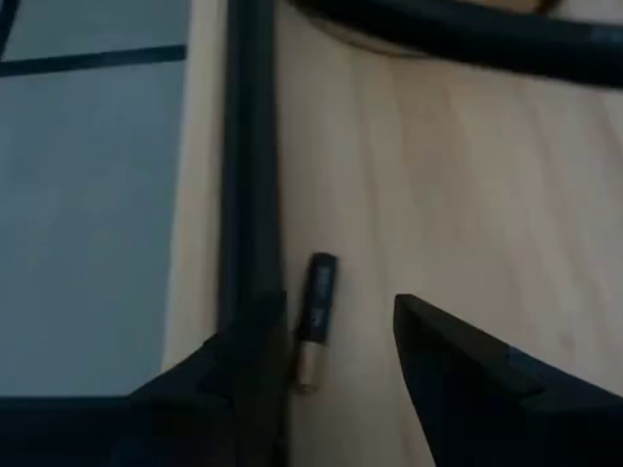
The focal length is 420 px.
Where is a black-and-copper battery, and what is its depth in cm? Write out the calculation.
Location: (318, 292)
Opposite edges: (303, 390), (325, 253)
Size in pixels = √((325 - 303)² + (390 - 253)²) = 139 px
Physical size ≈ 4.1 cm
Distance = focal length × physical size / size in pixels = 420 × 4.1 / 139 = 12.4 cm
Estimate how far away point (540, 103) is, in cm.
15.2
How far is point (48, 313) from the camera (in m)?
0.868
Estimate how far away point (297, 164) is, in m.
0.153
